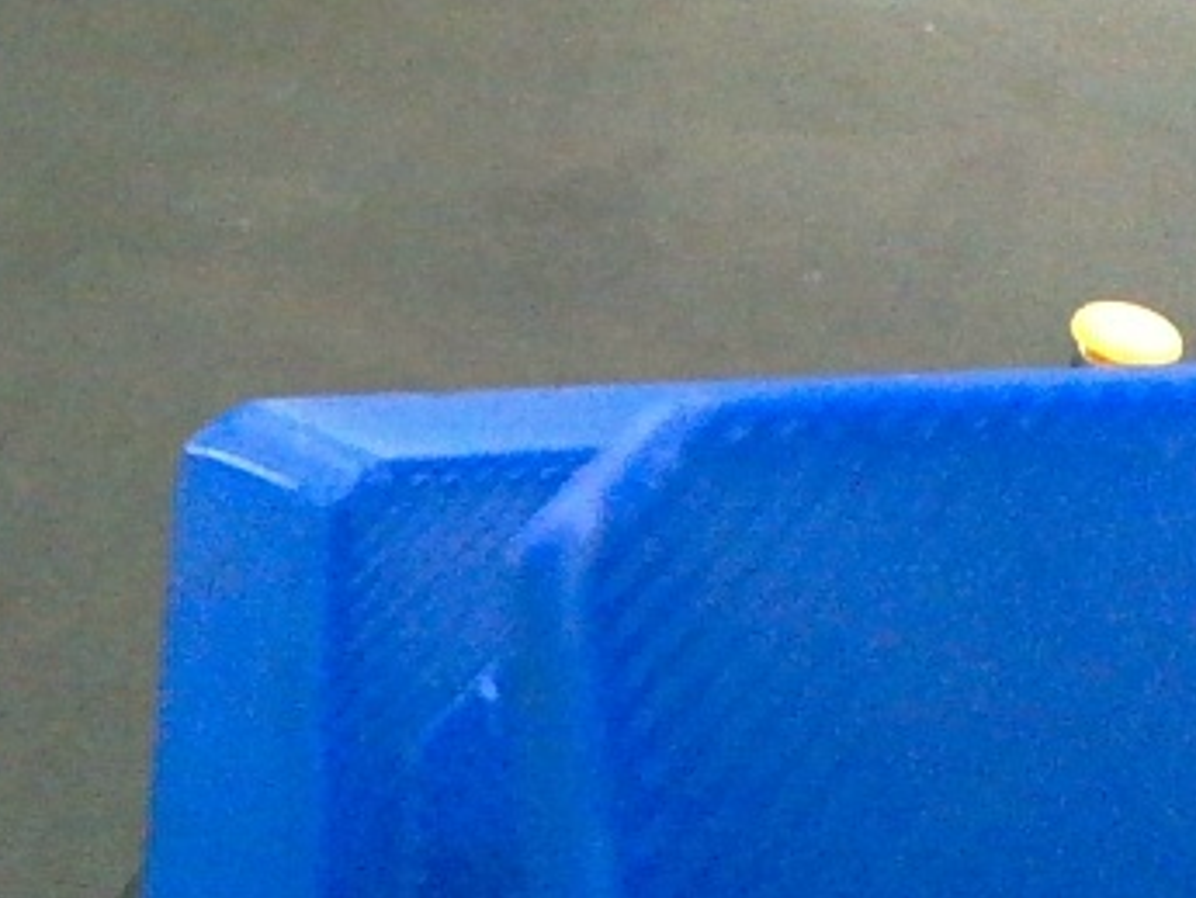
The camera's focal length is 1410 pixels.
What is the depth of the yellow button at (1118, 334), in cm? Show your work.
Physical size ~ 4.1 cm
Edges: (1072, 334), (1180, 334)
Size in pixels = 1180 - 1072 = 108 px
Distance = focal length * physical size / size in pixels = 1410 * 4.1 / 108 = 53.5 cm
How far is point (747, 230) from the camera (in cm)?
74.1
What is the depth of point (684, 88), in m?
0.90
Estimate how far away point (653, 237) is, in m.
0.72
